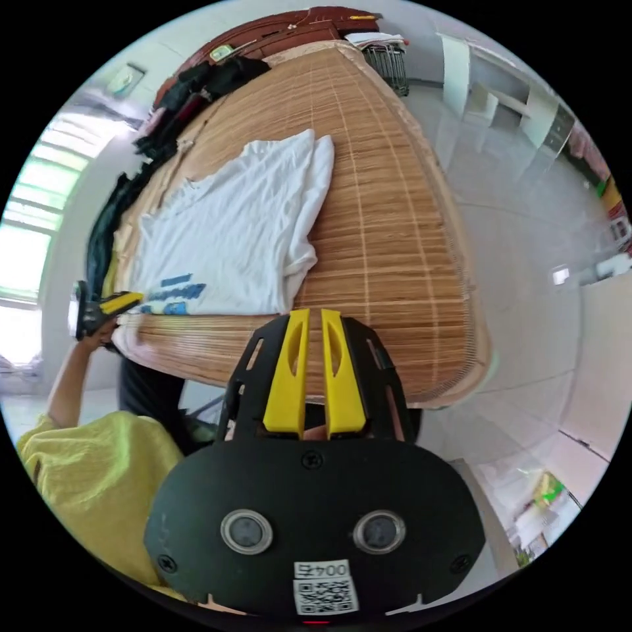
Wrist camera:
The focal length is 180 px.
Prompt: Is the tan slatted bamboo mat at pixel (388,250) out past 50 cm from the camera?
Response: no

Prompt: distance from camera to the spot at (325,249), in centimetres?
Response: around 30.6 cm

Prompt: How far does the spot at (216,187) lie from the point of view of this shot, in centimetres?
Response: around 43.8 cm

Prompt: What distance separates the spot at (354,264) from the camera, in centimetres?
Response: around 28.3 cm

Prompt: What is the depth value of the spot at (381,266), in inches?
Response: around 10.6 in

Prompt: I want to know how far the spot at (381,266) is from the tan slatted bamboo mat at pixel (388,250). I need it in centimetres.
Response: around 3.3 cm

